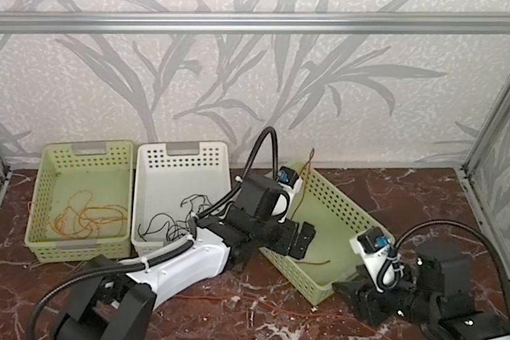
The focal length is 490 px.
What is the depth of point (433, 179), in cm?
122.4
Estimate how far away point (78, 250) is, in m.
1.03
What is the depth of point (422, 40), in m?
1.03
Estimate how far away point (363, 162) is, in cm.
128.0
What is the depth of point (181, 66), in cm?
107.2
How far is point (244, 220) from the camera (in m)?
0.77
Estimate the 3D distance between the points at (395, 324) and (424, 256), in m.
0.35
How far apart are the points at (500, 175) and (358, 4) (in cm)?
55.8
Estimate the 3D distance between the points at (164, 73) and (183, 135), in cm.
18.0
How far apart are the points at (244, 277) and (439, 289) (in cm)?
45.0
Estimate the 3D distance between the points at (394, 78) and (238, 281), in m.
0.57
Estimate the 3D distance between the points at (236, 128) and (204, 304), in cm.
44.5
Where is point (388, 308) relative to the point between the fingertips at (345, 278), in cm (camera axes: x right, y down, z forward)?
3.6, 2.9, -10.9
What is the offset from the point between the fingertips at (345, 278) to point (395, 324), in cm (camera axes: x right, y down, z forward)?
12.9, 10.6, 11.5
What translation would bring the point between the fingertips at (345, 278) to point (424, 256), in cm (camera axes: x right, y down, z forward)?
5.8, -5.6, -18.7
